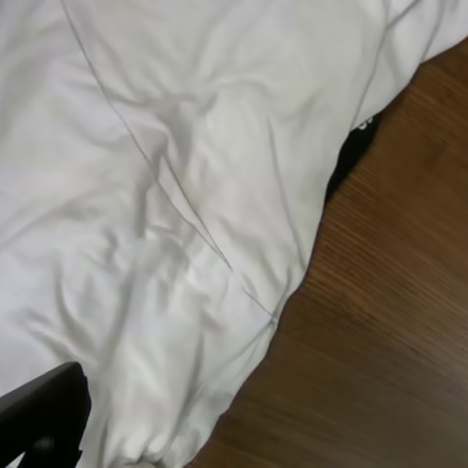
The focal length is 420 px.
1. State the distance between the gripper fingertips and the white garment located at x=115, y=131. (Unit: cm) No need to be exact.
12 cm.
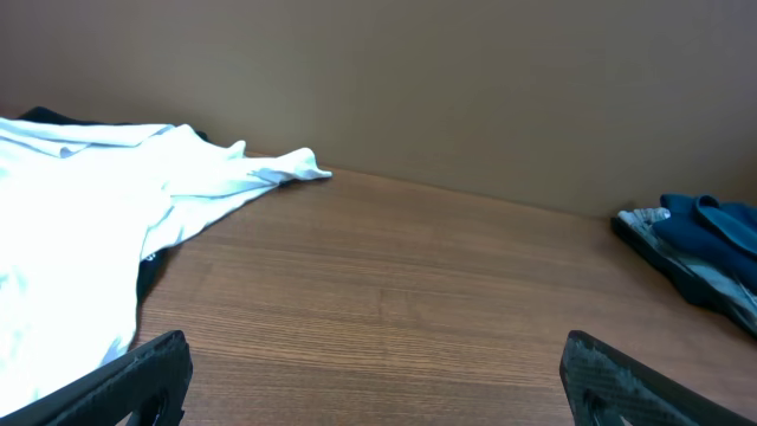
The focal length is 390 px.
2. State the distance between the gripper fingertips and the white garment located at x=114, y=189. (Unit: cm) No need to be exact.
40 cm.
